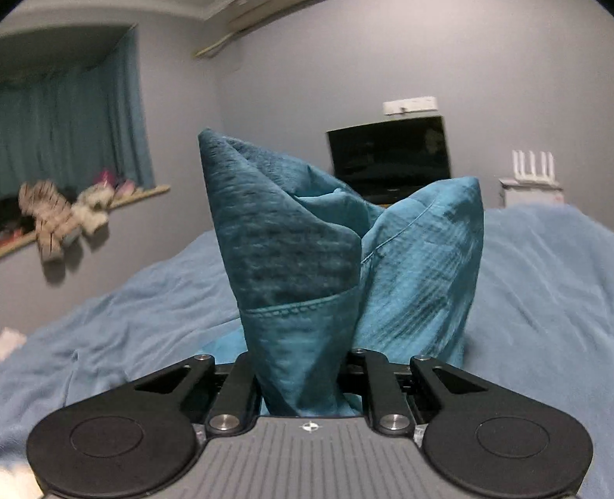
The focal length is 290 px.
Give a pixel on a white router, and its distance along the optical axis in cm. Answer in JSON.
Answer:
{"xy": [532, 168], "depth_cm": 127.0}

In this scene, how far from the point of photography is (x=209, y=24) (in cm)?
213.6

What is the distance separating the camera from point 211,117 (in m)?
2.31

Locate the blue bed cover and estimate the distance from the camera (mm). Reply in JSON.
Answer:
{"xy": [542, 289], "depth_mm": 388}

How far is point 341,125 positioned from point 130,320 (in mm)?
1781

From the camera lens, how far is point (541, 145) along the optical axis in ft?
3.90

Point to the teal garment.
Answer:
(300, 269)

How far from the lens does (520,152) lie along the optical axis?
50.71 inches

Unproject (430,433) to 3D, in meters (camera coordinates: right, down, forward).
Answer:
(0.026, 0.039, 0.048)

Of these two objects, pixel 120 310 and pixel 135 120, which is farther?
pixel 135 120

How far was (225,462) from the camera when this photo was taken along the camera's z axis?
0.04m

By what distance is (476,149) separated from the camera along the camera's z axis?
56.83 inches

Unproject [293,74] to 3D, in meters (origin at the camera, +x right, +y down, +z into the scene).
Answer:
(-0.105, -1.343, 1.905)

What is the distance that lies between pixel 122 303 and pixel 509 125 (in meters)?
2.03

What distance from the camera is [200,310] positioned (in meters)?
0.59

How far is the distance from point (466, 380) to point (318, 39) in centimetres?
227.5

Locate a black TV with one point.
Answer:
[390,157]

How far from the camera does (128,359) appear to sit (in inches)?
17.82

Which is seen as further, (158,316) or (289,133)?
(289,133)

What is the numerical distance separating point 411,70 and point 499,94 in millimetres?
578

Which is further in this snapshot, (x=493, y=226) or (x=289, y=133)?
(x=289, y=133)
